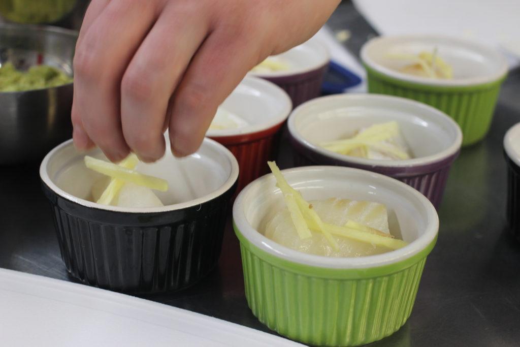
Q: The green ramekin at (441, 93) and the ribbed ramekin at (141, 230): distance? Reply in plain English.
A: Just about 234 mm.
Q: Distance of the steamed cod piece at (334, 217) relative to the purple ramekin at (367, 113)? Reply in plain English.
A: Around 129 mm.
Q: Which has more distance from the camera: the green ramekin at (441, 93) or the steamed cod piece at (334, 217)? Reply in plain English.
A: The green ramekin is farther.
